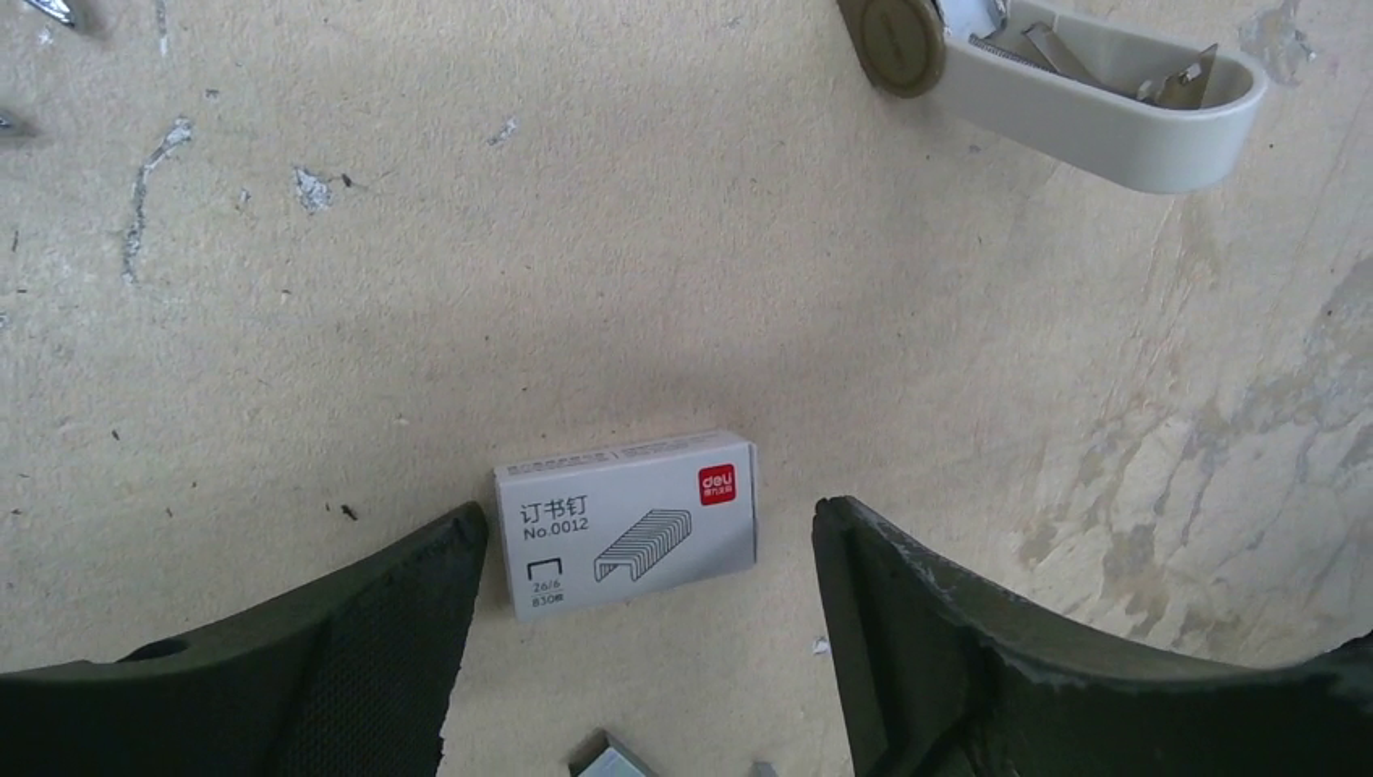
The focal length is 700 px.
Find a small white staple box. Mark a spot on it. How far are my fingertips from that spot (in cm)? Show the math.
Where the fingertips would meet: at (660, 513), depth ~ 14.8 cm
Small white staple box: at (627, 518), depth ~ 14.6 cm
Forward = object depth - fingertip depth = 14.6 - 14.8 = -0.2 cm
Right of the fingertips ~ -0.7 cm
Down from the fingertips ~ 0.1 cm
Distance = sqrt(forward**2 + right**2 + down**2) = sqrt((-0.2)**2 + (-0.7)**2 + 0.1**2) = 0.7 cm
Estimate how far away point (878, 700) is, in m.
0.115
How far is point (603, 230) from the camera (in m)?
0.147
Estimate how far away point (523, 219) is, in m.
0.141
